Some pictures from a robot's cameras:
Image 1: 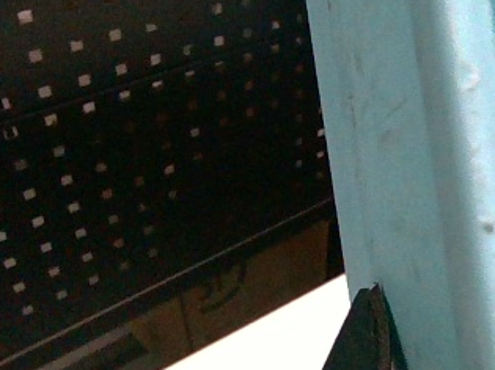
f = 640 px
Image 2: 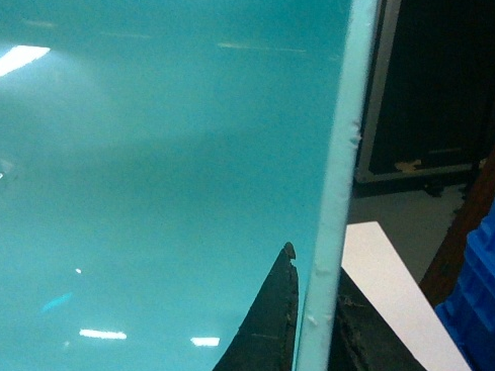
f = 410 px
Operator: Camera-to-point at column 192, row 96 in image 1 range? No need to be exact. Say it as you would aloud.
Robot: six hundred sixty-five millimetres
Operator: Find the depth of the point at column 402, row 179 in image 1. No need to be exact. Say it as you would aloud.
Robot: eighty-one millimetres
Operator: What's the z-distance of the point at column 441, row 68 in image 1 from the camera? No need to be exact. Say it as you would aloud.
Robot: fifty-eight millimetres
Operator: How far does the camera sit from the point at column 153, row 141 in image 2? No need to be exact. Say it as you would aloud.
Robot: one hundred seventy-six millimetres
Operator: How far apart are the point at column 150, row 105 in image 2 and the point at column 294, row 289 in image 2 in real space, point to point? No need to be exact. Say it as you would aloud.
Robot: one hundred twenty-two millimetres
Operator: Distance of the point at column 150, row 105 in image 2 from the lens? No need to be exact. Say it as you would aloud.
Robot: one hundred seventy-eight millimetres
